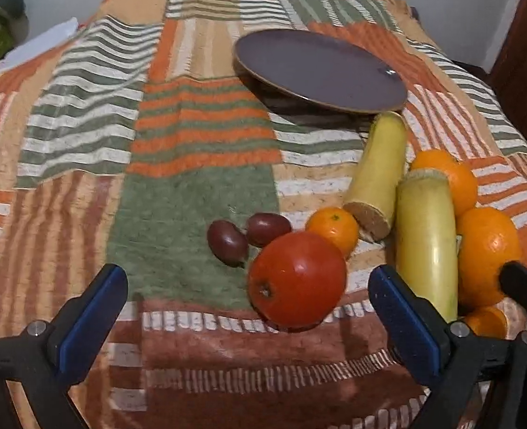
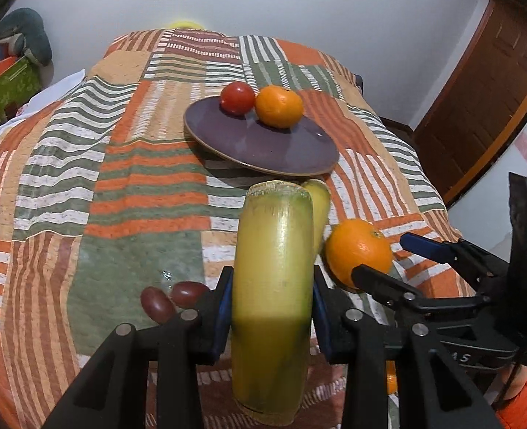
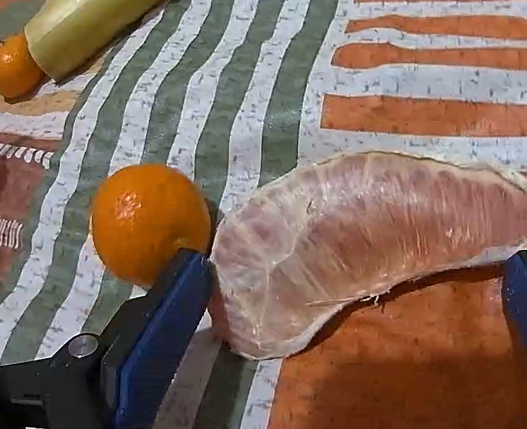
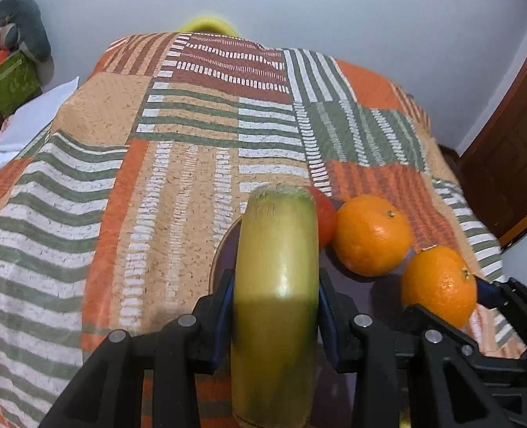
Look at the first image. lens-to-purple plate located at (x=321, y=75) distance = 28.4 cm
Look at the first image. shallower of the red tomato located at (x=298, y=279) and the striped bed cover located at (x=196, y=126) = The red tomato
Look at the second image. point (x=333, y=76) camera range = 44.8 cm
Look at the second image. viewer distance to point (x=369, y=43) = 108.4 cm
